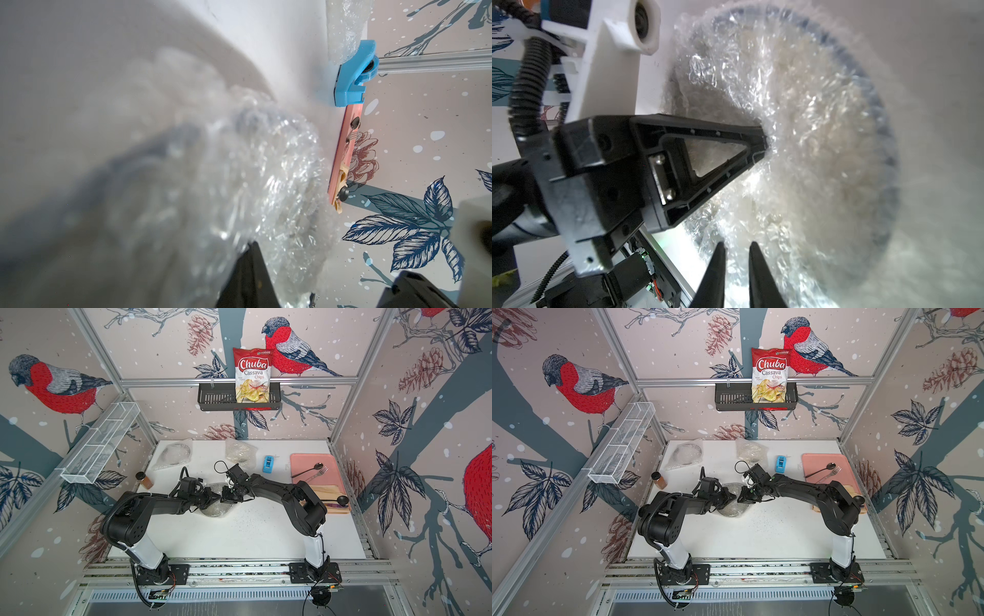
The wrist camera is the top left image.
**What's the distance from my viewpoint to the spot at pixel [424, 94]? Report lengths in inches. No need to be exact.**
23 in

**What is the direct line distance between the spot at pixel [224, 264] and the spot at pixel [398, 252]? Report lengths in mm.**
788 mm

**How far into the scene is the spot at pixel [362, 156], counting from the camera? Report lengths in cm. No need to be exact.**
68 cm

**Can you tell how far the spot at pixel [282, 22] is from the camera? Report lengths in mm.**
112 mm

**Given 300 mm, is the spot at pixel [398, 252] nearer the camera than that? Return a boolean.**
false

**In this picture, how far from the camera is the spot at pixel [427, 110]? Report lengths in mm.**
586 mm

